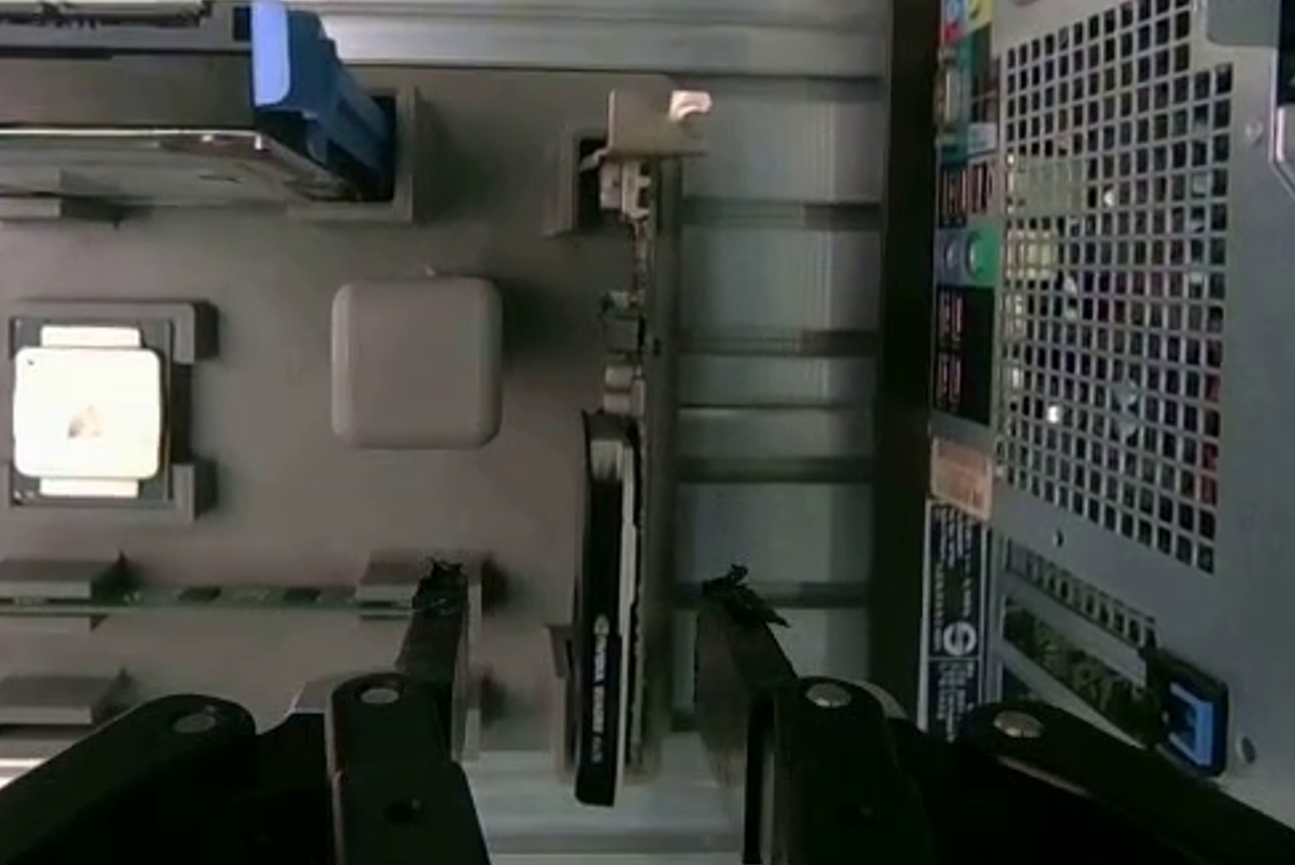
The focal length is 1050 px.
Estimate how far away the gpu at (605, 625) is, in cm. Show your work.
True size ~ 9.4 cm
Endpoints: (598, 805), (615, 417)
Apparent size = sqrt((615 - 598)**2 + (805 - 417)**2) = 388 px
Depth = focal length * true size / apparent size = 1050 * 9.4 / 388 = 25.4 cm
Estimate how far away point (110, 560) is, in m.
0.312
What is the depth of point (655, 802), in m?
0.328
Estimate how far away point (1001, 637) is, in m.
0.307
